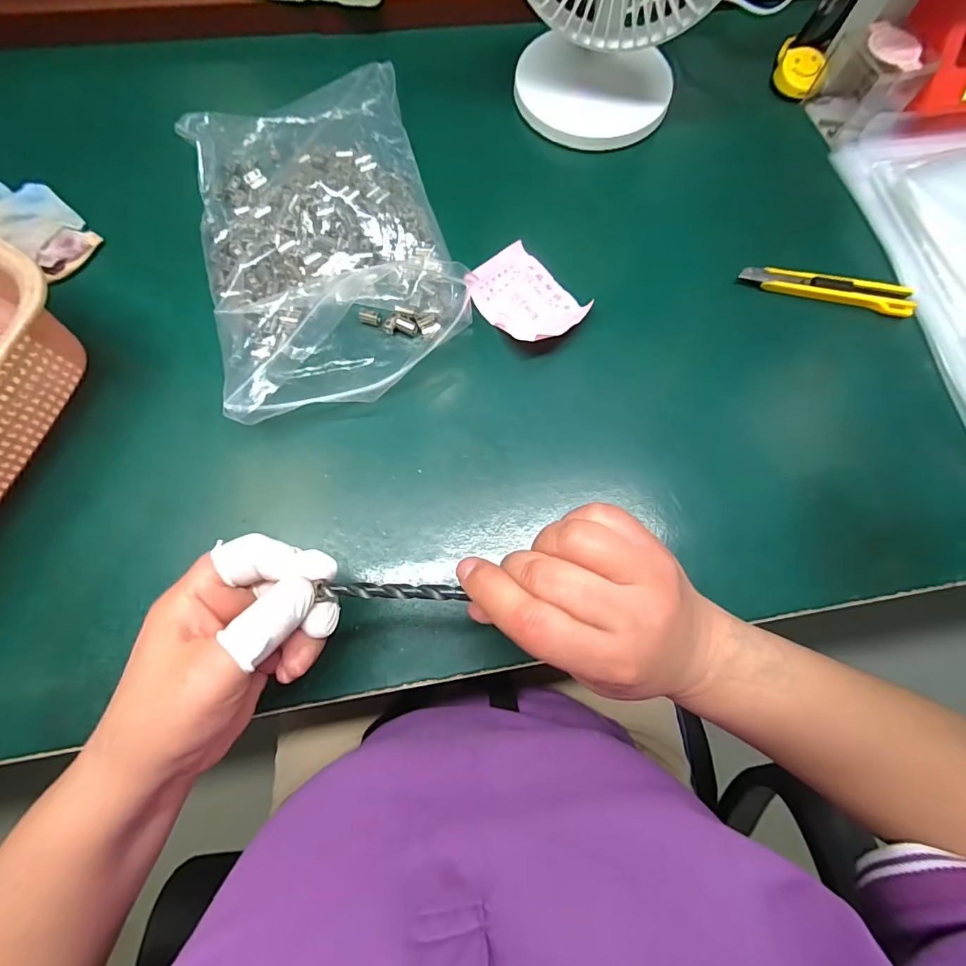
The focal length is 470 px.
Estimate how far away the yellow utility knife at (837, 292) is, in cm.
35.8
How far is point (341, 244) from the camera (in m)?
0.335
